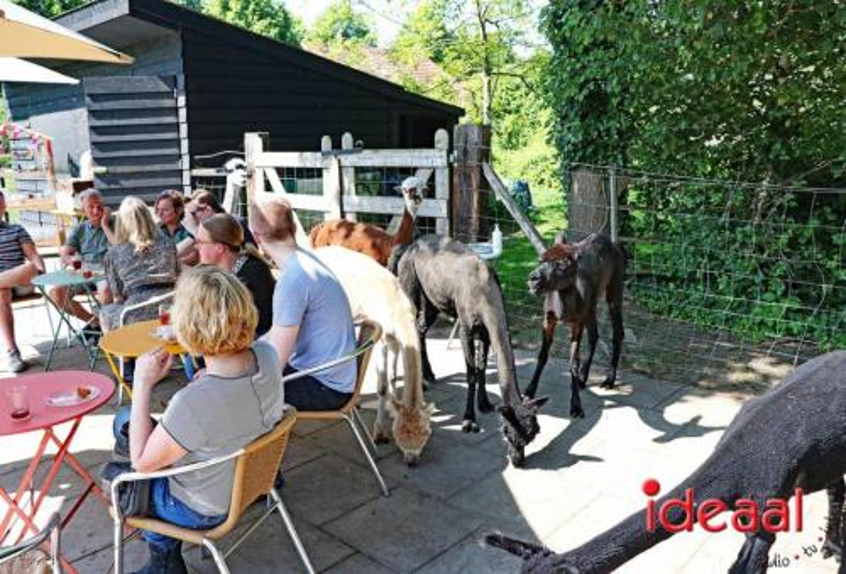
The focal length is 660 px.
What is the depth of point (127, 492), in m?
2.254
